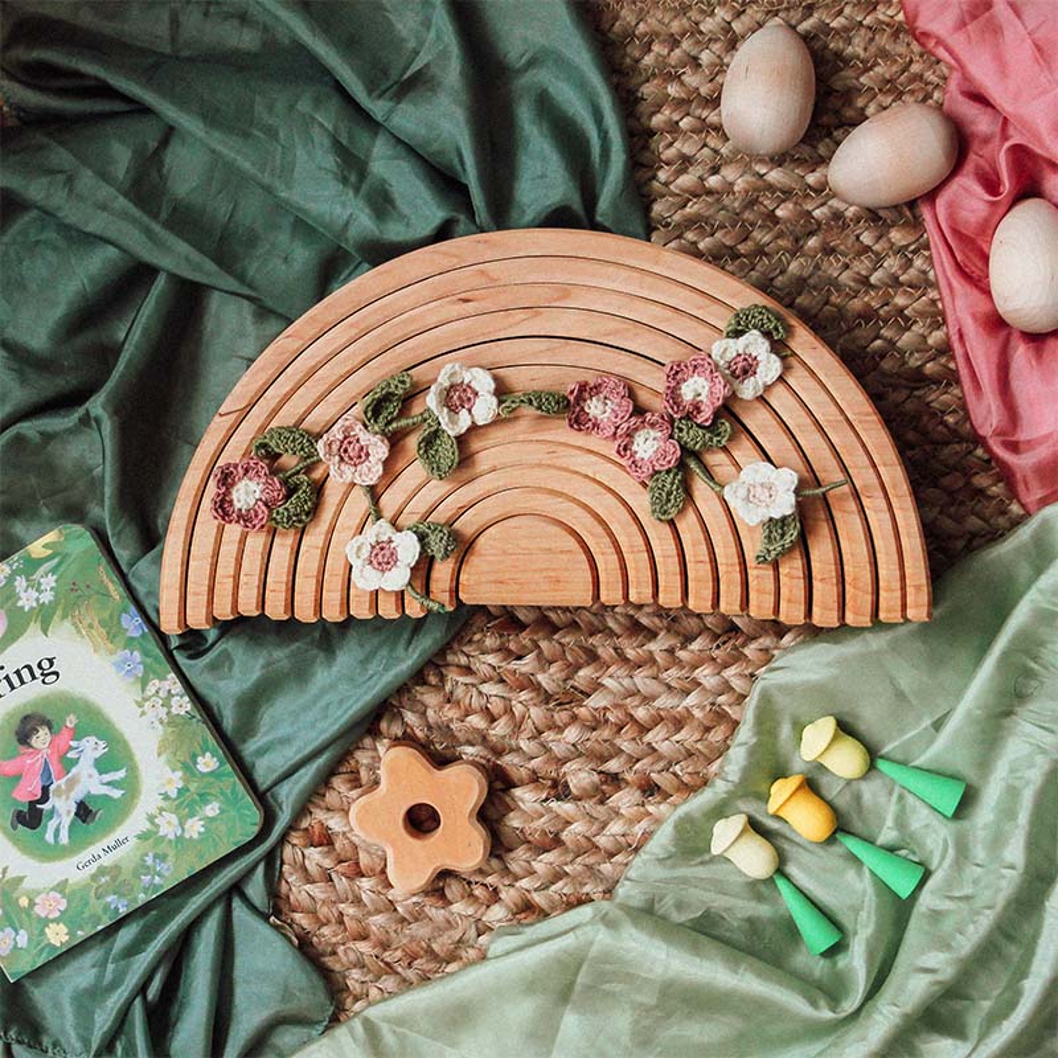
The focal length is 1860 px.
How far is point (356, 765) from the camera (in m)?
0.951
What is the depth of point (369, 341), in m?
0.885
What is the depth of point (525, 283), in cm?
87.7
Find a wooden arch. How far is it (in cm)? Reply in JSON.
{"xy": [546, 468], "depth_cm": 87.4}
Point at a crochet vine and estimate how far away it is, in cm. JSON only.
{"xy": [476, 406], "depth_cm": 86.6}
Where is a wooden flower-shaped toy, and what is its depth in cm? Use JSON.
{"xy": [421, 810], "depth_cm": 94.3}
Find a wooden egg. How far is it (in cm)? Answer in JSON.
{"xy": [769, 91], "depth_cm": 89.3}
